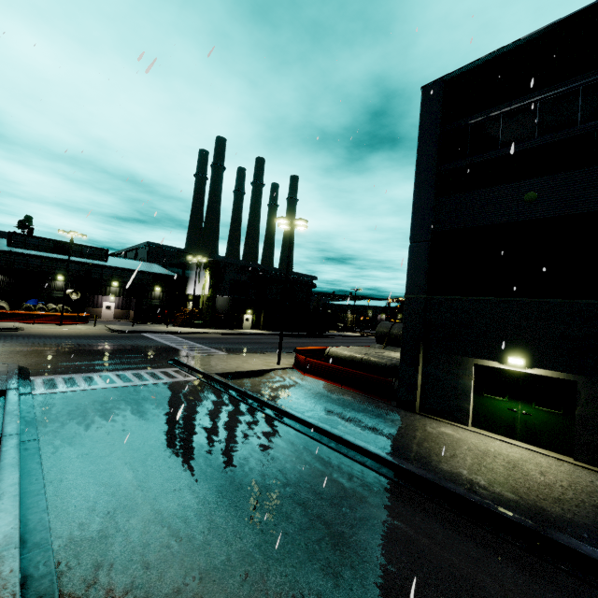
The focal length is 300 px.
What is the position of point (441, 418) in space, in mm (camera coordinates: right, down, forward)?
(5909, 4940, 12398)

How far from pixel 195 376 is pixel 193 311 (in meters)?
28.6

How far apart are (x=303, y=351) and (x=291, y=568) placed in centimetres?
1756

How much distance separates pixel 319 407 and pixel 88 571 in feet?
32.9

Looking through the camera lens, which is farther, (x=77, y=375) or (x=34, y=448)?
(x=77, y=375)

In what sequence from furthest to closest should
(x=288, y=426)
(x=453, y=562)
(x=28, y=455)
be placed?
1. (x=288, y=426)
2. (x=28, y=455)
3. (x=453, y=562)

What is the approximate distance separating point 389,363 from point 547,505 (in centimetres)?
855

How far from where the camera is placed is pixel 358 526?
19.1 ft

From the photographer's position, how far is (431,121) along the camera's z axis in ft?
45.1

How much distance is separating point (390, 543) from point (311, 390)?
9.95 metres

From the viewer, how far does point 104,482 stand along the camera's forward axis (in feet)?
21.1

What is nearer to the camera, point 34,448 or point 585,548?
point 585,548

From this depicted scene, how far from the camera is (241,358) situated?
2164cm

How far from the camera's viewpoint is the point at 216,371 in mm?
16734

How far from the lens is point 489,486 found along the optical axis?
8156 mm

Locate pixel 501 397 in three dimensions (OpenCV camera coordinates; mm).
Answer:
(7543, 3676, 11148)

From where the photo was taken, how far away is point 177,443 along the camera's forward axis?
27.9 feet

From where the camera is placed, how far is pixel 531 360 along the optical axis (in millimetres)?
10453

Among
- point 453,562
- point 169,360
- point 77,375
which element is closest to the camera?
point 453,562

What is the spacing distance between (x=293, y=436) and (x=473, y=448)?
19.4ft

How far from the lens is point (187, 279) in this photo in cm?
4934

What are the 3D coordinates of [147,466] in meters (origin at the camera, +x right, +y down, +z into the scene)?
(-3.65, 4.03, 7.19)

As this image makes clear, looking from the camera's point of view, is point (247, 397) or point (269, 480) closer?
point (269, 480)
